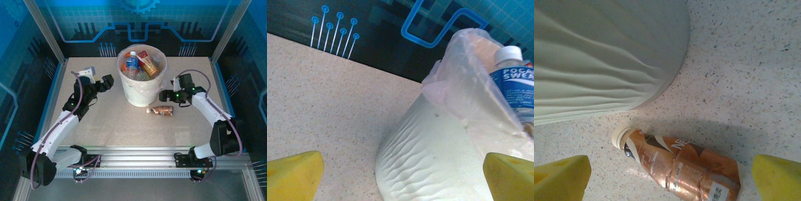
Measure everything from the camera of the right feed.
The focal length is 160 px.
gripper-frame in-plane fingertip move to the brown bottle seen at <679, 167> = 1.0cm to the right, then 5.2cm down.
depth at the brown bottle seen at <679, 167> = 15.5cm.
